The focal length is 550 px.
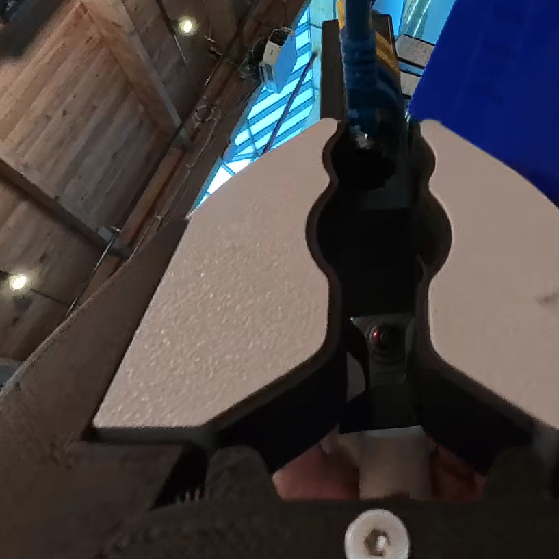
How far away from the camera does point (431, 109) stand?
29.0 cm

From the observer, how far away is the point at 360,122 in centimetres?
12.1

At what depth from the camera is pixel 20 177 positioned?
396.4cm

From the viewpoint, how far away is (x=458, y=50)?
0.313m
